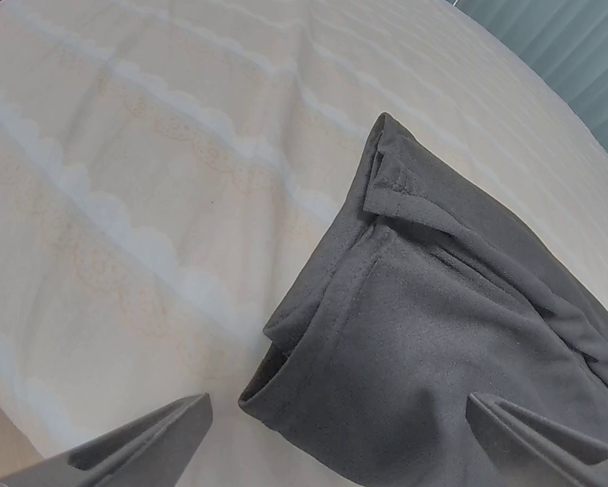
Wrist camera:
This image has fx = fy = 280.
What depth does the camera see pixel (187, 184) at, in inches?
5

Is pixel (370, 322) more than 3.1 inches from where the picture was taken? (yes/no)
yes

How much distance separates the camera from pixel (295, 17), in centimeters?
24

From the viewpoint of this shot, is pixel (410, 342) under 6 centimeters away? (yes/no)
no

